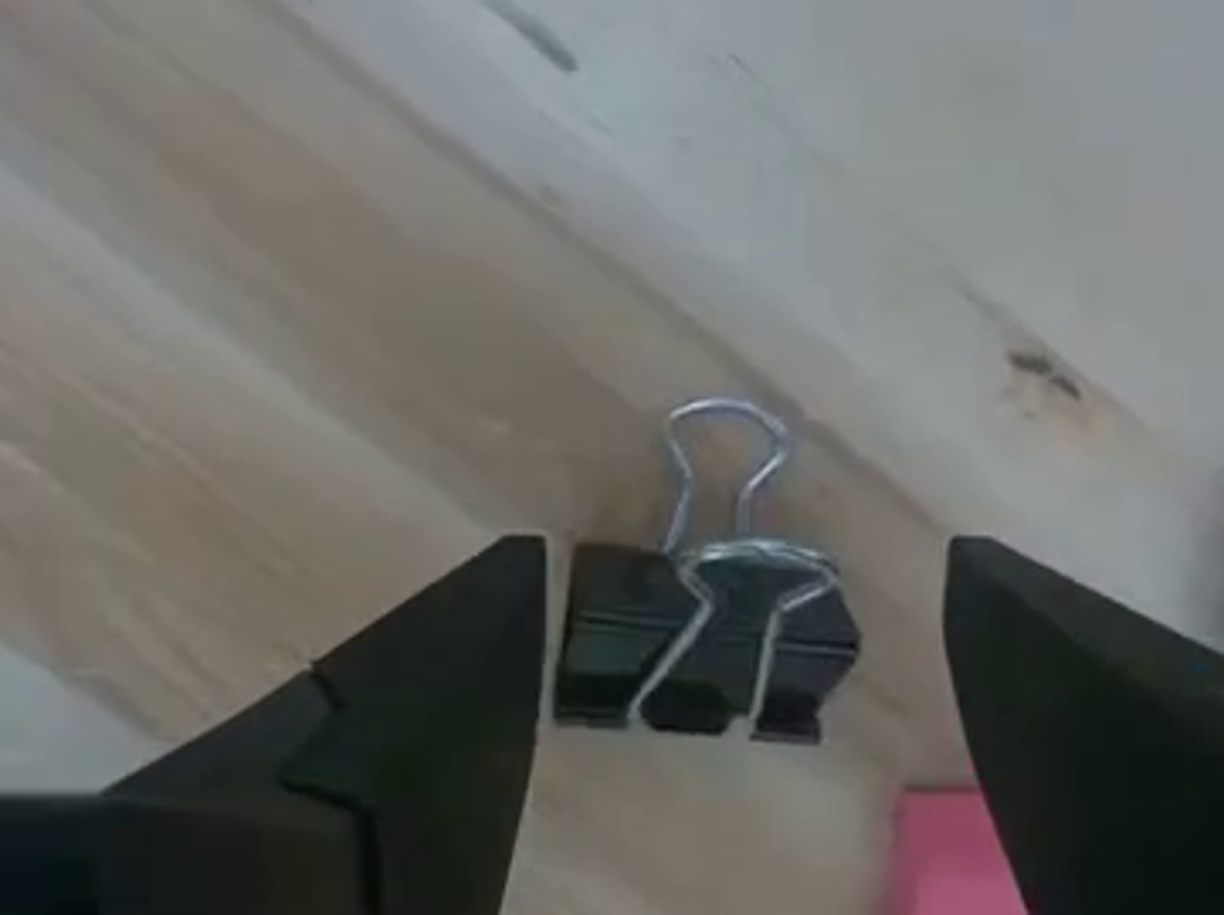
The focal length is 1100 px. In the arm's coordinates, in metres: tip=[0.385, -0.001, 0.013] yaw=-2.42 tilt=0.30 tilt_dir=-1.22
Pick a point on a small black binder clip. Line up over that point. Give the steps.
Small black binder clip: pixel (710, 655)
Going straight down, the gripper lands at: (718, 535)
Gap right in the image: about -0.002 m
Gap up in the image: about -0.013 m
Image right, in the arm's axes = (cos(yaw), sin(yaw)) = (cos(-2.42), sin(-2.42)) = (-0.751, -0.661)
Image up, in the arm's axes = (-sin(yaw), cos(yaw)) = (0.661, -0.751)
Move = gap right * image right + gap up * image up = -0.002 * (-0.751, -0.661) + (-0.013) * (0.661, -0.751) = (-0.007, 0.011) m
New position = tip + move = (0.385, -0.001) + (-0.007, 0.011) = (0.378, 0.010) m
Length of the move = sqrt((-0.007)^2 + 0.011^2) = 0.013 m
Already lined up (within 0.02 m)? 0.013 < 0.02, so yes
